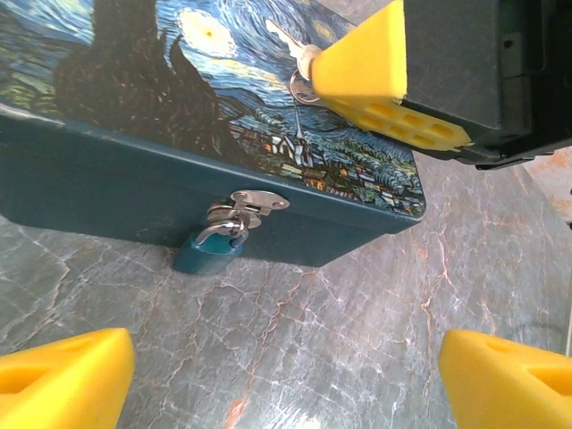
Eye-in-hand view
Depth-wise, which is further back, the key at (284, 37) or the hasp at (257, 201)?
The key

How far does the camera sit from the surface at (184, 397)?
145 mm

Of the tiny teal padlock at (206, 255) and the surface at (476, 244), which has the smaller depth?
The tiny teal padlock at (206, 255)

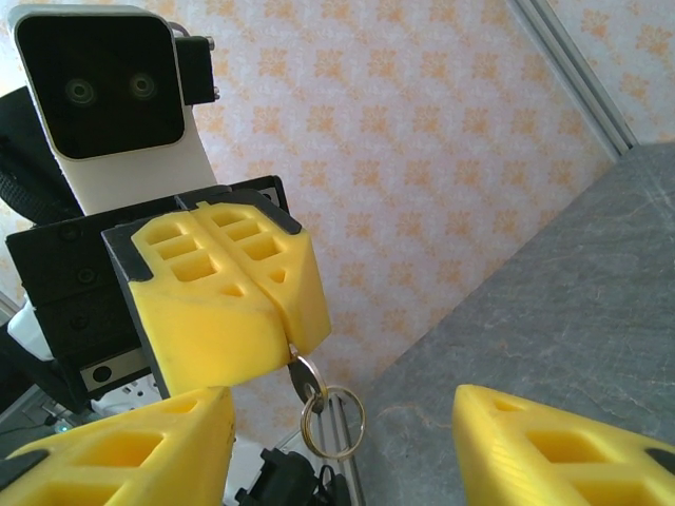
Depth-wise, which is further back, the surface at (120, 423) or the surface at (43, 42)?
The surface at (43, 42)

How far does the camera sit from the surface at (321, 143)?
725 mm

Of the surface at (151, 71) and the surface at (630, 54), which has the smaller depth?
The surface at (151, 71)

